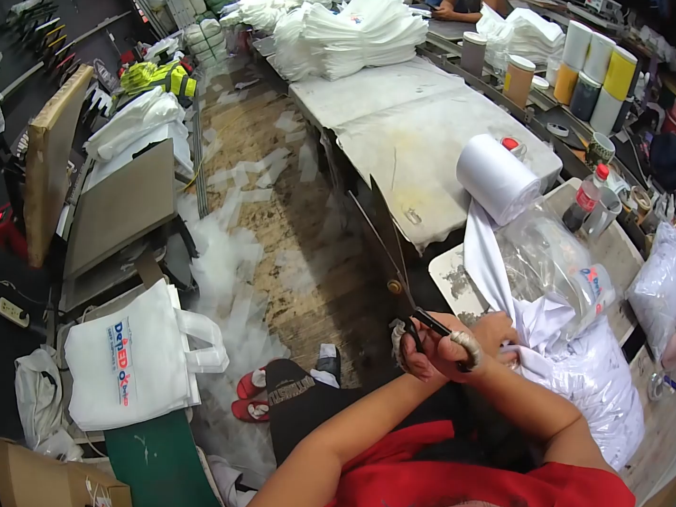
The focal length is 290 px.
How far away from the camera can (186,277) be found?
143.0 cm

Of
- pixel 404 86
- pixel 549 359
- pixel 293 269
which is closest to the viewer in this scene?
pixel 549 359

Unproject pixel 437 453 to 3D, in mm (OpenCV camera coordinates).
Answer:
(185, 365, 422)

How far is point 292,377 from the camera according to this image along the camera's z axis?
2.312ft

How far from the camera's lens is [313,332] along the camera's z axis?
52.64 inches

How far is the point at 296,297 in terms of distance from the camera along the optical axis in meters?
1.449

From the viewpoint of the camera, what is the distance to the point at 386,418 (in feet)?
1.194

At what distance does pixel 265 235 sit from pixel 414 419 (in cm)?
134.7

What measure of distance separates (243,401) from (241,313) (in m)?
0.458

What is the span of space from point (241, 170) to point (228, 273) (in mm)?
854

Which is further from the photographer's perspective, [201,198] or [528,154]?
[201,198]

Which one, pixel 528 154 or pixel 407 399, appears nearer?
pixel 407 399

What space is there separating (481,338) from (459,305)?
0.327 ft

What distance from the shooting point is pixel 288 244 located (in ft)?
5.290

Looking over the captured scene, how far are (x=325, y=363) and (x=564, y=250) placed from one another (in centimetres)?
99.9

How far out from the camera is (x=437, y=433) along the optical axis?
45.4 centimetres

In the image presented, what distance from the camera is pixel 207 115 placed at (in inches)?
99.54

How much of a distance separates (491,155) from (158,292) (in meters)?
0.778

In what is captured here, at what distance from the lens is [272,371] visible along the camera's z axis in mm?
739

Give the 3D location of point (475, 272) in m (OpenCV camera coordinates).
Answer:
(0.265, 0.038, 0.521)

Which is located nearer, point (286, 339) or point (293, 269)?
point (286, 339)

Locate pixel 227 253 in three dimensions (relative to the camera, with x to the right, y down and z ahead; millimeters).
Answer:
(-645, 6, 1634)

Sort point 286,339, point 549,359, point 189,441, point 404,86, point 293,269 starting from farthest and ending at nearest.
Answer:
point 293,269
point 286,339
point 404,86
point 189,441
point 549,359
